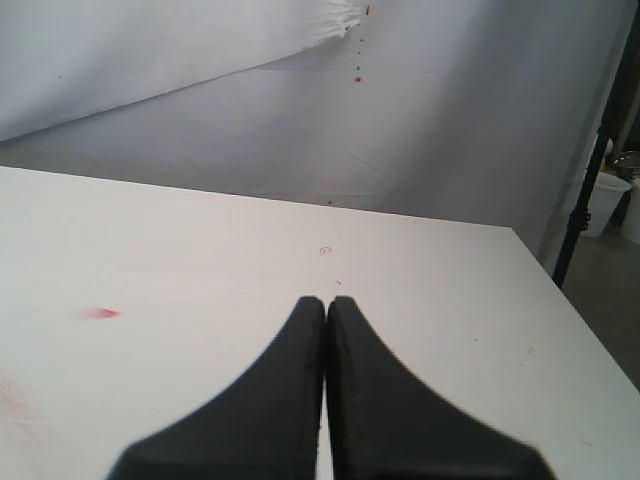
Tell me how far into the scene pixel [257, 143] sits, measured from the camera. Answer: 38.1 inches
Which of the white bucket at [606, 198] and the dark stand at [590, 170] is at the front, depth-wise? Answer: the dark stand
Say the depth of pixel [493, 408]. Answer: 15.8 inches
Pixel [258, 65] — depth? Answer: 35.6 inches
